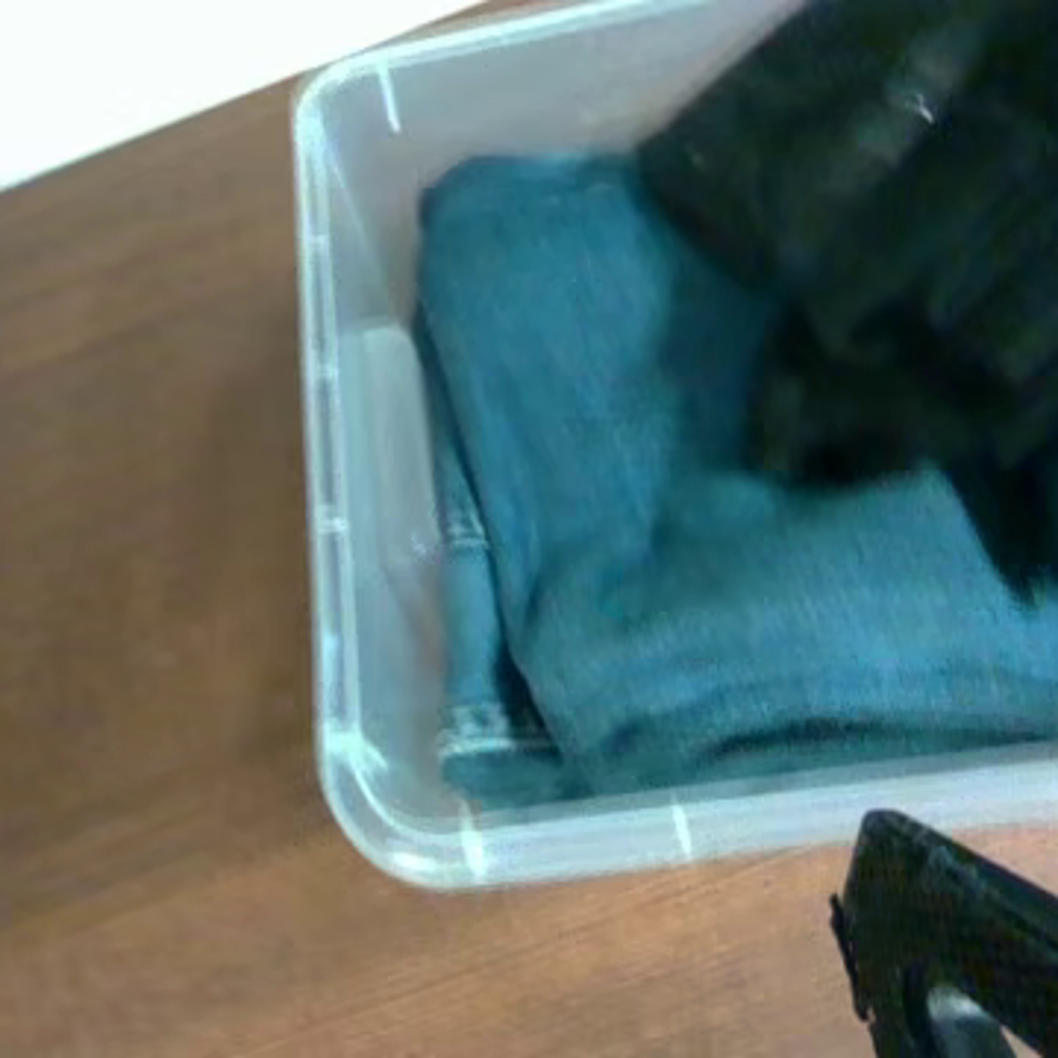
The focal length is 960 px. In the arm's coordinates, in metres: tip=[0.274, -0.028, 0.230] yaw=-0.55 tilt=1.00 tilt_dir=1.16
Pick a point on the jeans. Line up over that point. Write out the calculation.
Jeans: at (724, 627)
Where the gripper would land: (544, 1020)
Error right in the image ≈ 0.058 m
Error up in the image ≈ 0.082 m
Image right, in the arm's axes = (cos(yaw), sin(yaw)) = (cos(-0.55), sin(-0.55)) = (0.853, -0.523)
Image up, in the arm's axes = (-sin(yaw), cos(yaw)) = (0.523, 0.853)
Move = error right · image right + error up · image up = 0.058 · (0.853, -0.523) + 0.082 · (0.523, 0.853) = (0.092, 0.040) m
Target = tip + move = (0.274, -0.028) + (0.092, 0.040) = (0.366, 0.012) m
Length of the move = √(0.092² + 0.040²) = 0.100 m
Lined up before moving (within 0.02 m)? 0.100 ≥ 0.02, so no
